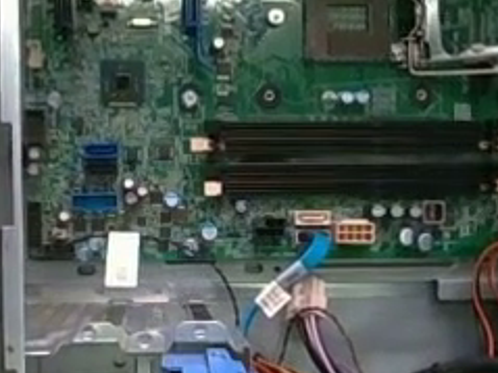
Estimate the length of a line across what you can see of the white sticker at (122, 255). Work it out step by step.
Real size: about 2.4 cm
Edges: (121, 287), (124, 233)
Size in pixels = sqrt((124 - 121)^2 + (287 - 233)^2) = 54 px
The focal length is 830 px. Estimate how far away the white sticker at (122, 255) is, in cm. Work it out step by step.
Distance = focal length * real size / size in pixels = 830 * 2.4 / 54 = 36.9 cm
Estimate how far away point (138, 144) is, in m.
0.405
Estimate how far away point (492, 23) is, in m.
0.406
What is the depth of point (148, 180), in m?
0.405
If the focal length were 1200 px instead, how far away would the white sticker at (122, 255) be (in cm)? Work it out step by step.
Distance = focal length * real size / size in pixels = 1200 * 2.4 / 54 = 53.3 cm
